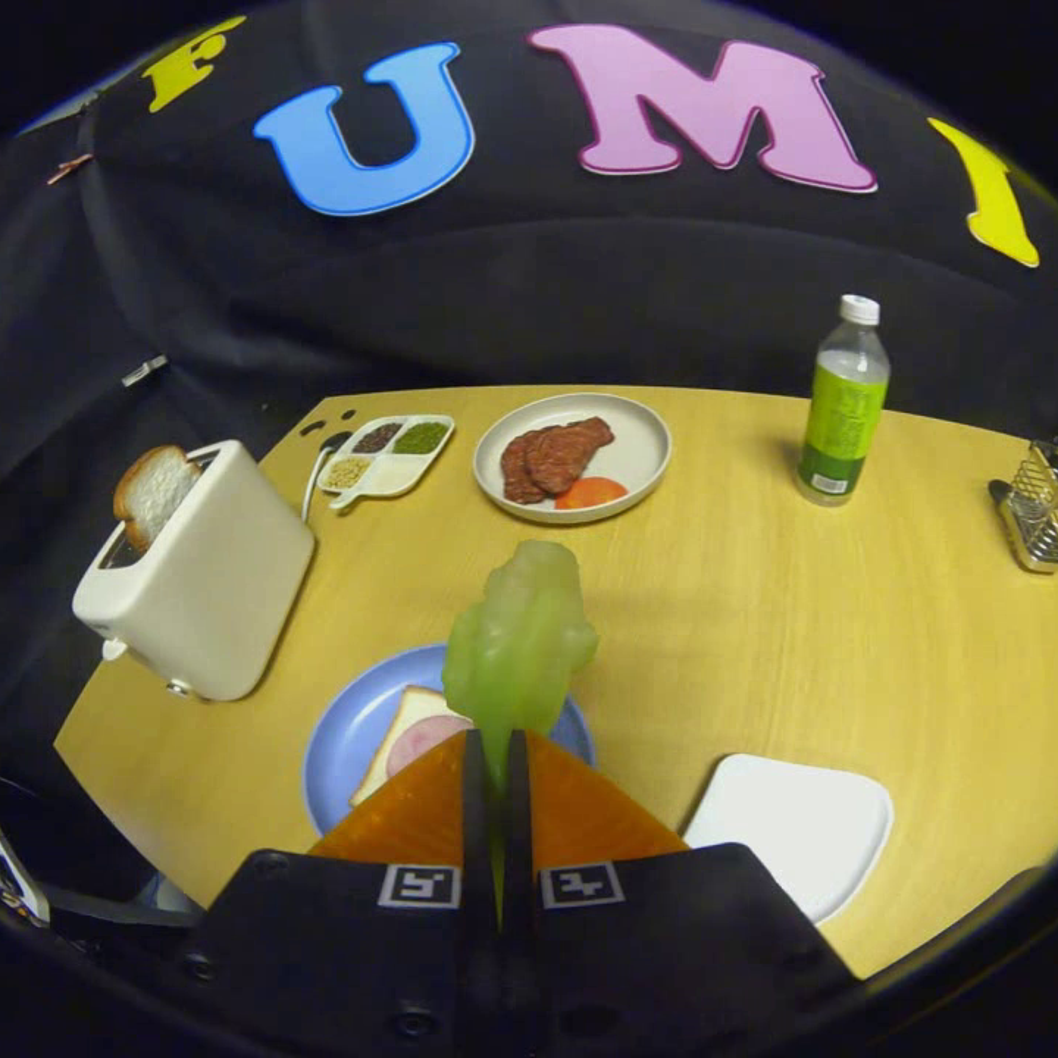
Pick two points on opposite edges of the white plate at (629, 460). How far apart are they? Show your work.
Real size ≈ 20.7 cm
Edges: (475, 458), (669, 458)
Size in the image = 669 - 475 = 194 px
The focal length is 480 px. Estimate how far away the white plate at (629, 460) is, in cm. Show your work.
Depth = focal length × real size / size in the image = 480 × 20.7 / 194 = 51.2 cm
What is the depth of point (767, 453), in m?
0.446
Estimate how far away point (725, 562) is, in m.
0.367
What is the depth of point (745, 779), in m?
0.237
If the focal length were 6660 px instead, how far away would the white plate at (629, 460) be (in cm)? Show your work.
Depth = focal length × real size / size in the image = 6660 × 20.7 / 194 = 710.6 cm
